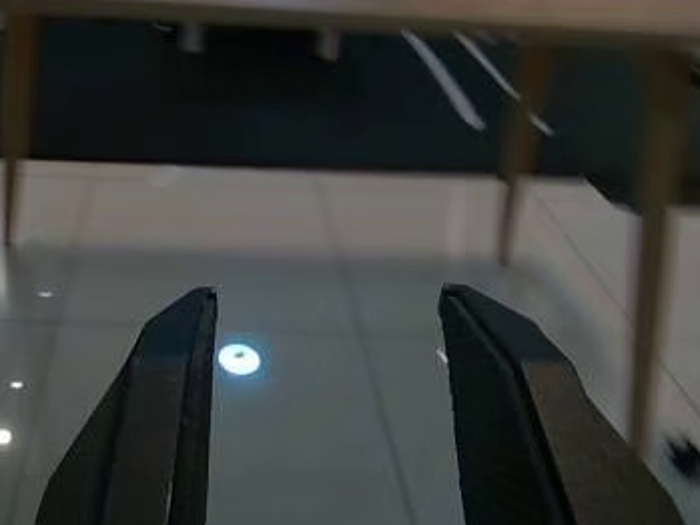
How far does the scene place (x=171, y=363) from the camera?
3.51 inches

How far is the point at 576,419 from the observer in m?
0.087

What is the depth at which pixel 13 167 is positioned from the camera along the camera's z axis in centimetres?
142.0

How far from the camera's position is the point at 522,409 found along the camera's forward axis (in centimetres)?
8.2

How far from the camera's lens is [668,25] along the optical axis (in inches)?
35.77

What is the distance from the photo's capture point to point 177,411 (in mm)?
83

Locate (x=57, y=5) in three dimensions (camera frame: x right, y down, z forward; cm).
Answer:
(-28.8, -25.4, 76.4)

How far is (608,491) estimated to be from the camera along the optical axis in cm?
7.8

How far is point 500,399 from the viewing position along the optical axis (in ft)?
0.281

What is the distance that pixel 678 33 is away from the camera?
901 millimetres

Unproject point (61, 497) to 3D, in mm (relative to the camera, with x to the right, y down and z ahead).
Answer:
(-29, 23, 79)
